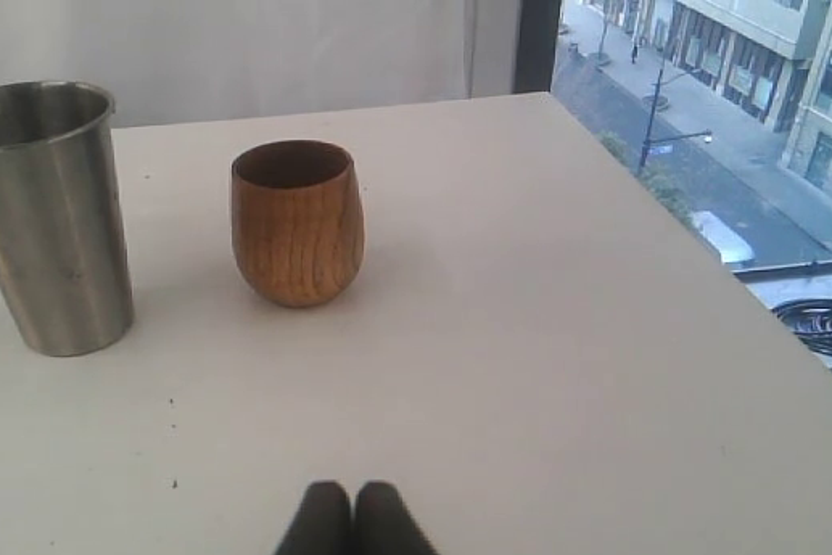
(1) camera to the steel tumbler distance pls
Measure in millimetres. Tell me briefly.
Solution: Somewhere near 386 mm.
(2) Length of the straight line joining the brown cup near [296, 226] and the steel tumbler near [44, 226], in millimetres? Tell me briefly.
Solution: About 130 mm, straight-line.
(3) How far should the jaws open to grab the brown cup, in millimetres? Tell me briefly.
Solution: About 77 mm.
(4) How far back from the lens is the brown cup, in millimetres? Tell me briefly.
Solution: 434 mm from the camera.
